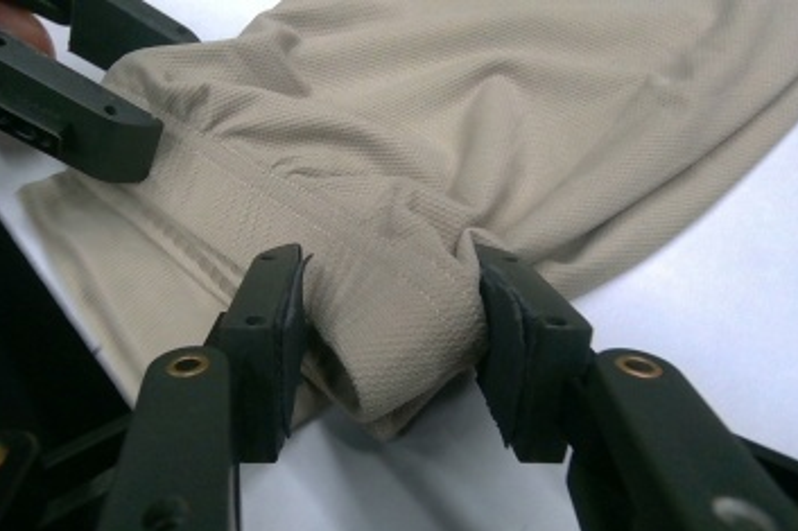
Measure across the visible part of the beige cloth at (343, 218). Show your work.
Physical span ≈ 17.2 cm
Edges: (35, 218), (692, 218)
Span in pixels = 692 − 35 = 657 px
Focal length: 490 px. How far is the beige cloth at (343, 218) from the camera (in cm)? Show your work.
Distance = focal length × physical span ÷ span in pixels = 490 × 17.2 ÷ 657 = 12.8 cm
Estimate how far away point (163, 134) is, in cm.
12.7
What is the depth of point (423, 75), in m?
0.158
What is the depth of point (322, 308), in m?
0.092
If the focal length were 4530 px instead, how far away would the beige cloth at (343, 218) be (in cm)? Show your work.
Distance = focal length × physical span ÷ span in pixels = 4530 × 17.2 ÷ 657 = 118.6 cm
